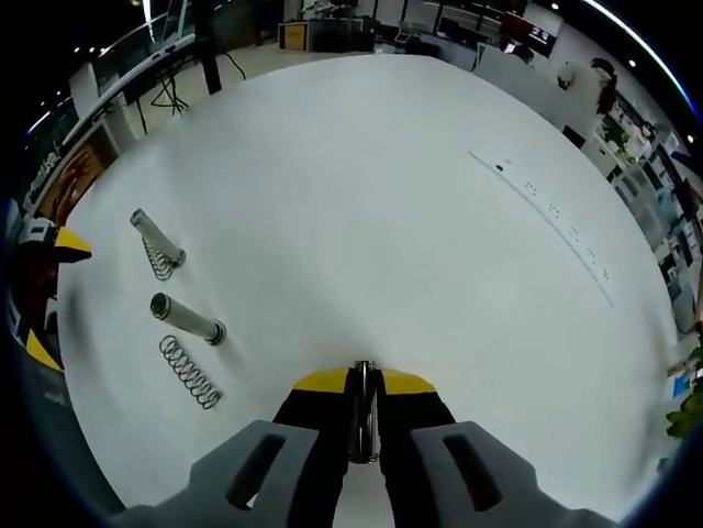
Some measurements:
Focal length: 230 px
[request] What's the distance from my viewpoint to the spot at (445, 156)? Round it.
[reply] 22 cm
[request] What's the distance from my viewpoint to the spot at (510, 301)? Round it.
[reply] 15 cm
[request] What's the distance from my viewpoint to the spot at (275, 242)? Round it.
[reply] 16 cm
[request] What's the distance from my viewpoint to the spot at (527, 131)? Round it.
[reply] 34 cm
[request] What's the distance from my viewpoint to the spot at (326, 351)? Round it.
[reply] 13 cm
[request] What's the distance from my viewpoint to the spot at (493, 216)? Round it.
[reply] 19 cm
